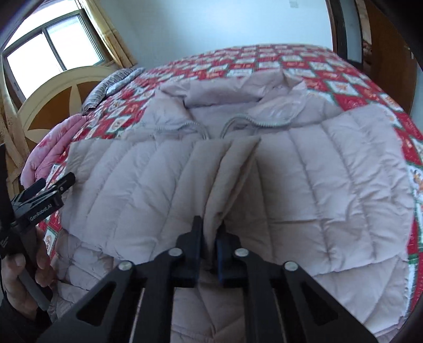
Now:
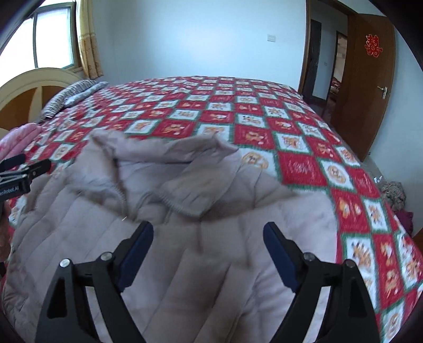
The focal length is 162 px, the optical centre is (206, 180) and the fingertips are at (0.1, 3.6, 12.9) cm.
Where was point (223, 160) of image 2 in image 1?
[292, 90]
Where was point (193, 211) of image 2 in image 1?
[281, 122]
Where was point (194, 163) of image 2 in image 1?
[266, 97]
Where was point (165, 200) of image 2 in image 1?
[251, 120]
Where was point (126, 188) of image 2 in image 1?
[205, 125]
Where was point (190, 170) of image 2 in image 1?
[265, 100]
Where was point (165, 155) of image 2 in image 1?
[241, 89]
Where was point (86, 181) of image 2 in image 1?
[162, 122]
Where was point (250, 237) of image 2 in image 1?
[335, 134]
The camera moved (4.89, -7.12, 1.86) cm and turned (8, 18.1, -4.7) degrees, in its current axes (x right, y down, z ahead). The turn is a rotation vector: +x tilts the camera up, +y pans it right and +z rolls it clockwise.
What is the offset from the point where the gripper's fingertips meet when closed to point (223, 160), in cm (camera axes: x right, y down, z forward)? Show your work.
Same point in image 1: (292, 90)
Lens distortion: too large to triangulate
Estimated depth ≈ 21.9 cm
Right of the camera = (x − centre x) × depth ÷ focal length = (223 − 206) × 21.9 ÷ 162 = 2.3 cm
Down from the camera = (y − centre y) × depth ÷ focal length = (160 − 180) × 21.9 ÷ 162 = -2.7 cm
From the fingertips = (right, down, depth) − fingertips = (2.3, -2.7, 21.9) − (0.1, 3.6, 12.9) = (2.2, -6.3, 9.0) cm
Between the fingers? no
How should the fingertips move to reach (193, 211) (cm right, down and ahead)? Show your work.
Same point in image 1: (281, 122)
Lens distortion: too large to triangulate
Estimated depth ≈ 17.7 cm
Right of the camera = (x − centre x) × depth ÷ focal length = (193 − 206) × 17.7 ÷ 162 = -1.4 cm
Down from the camera = (y − centre y) × depth ÷ focal length = (211 − 180) × 17.7 ÷ 162 = 3.4 cm
From the fingertips = (right, down, depth) − fingertips = (-1.4, 3.4, 17.7) − (0.1, 3.6, 12.9) = (-1.5, -0.2, 4.8) cm
Between the fingers? no
